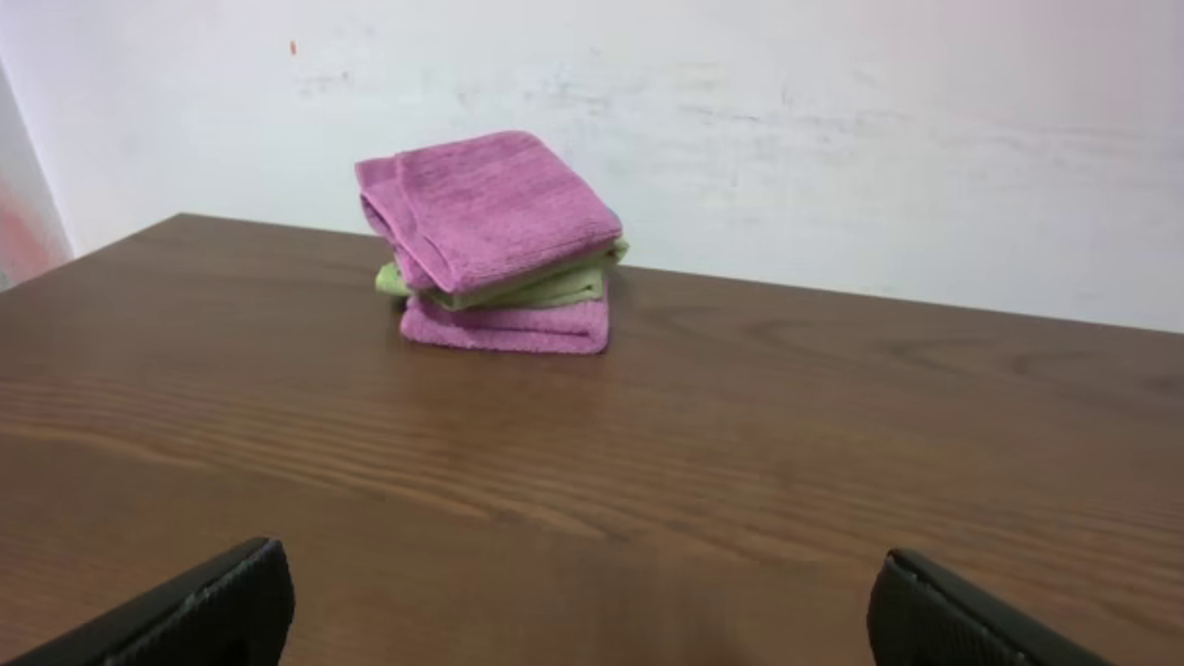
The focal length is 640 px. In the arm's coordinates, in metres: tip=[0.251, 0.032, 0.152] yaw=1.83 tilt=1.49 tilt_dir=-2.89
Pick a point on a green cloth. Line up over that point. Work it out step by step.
Green cloth: pixel (565, 283)
Where the gripper would land: below the image
Offset right in the image ≈ -0.004 m
Offset up in the image ≈ 0.381 m
Image right, in the arm's axes = (cos(yaw), sin(yaw)) = (cos(1.83), sin(1.83)) = (-0.256, 0.967)
Image up, in the arm's axes = (-sin(yaw), cos(yaw)) = (-0.967, -0.256)
Move = offset right × image right + offset up × image up = -0.004 × (-0.256, 0.967) + 0.381 × (-0.967, -0.256) = (-0.367, -0.101) m
New position = tip + move = (0.251, 0.032) + (-0.367, -0.101) = (-0.116, -0.069) m
Distance to move = √((-0.367)² + (-0.101)²) = 0.381 m
Lined up to begin with (within 0.02 m)? 0.381 ≥ 0.02, so no
